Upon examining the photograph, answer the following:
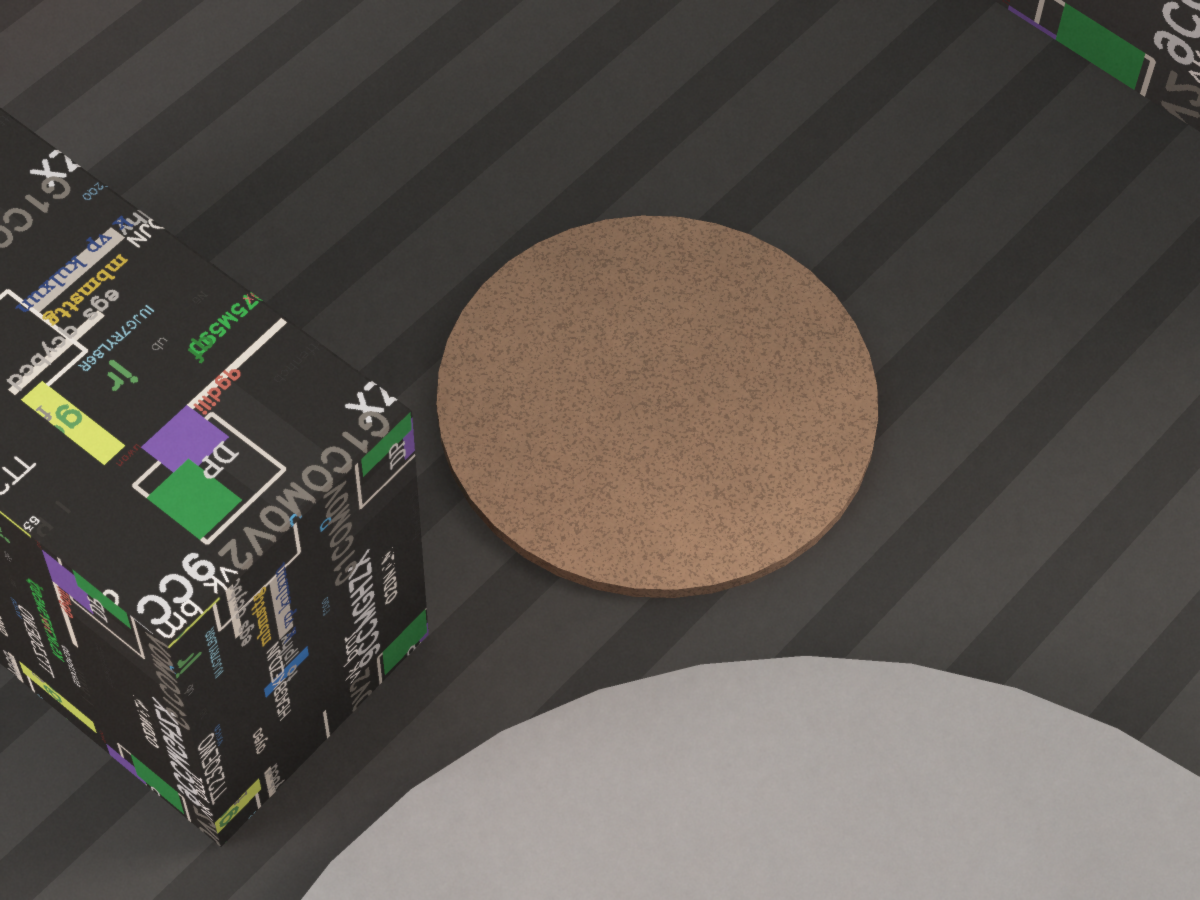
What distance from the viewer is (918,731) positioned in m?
0.56

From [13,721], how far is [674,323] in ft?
0.59

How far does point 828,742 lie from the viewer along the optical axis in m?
0.56

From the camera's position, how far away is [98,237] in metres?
0.52

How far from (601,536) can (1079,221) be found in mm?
151

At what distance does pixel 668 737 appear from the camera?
55.7 centimetres

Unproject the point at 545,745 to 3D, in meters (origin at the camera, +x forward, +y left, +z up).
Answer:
(0.554, 0.011, -0.062)

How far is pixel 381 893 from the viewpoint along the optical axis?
1.763 feet

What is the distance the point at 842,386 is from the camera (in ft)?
2.03

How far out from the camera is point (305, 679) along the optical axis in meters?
0.54

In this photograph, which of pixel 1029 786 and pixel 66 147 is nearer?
pixel 1029 786

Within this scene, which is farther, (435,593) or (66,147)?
(66,147)

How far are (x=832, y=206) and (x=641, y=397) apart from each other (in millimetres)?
76

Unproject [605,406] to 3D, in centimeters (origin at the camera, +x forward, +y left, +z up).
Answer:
(61.5, -0.1, 1.0)

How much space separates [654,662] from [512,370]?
8.1 cm

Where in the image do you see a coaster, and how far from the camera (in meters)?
(657, 406), 0.615 meters

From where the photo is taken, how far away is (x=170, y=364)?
50.9cm

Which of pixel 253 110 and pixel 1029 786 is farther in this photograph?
pixel 253 110
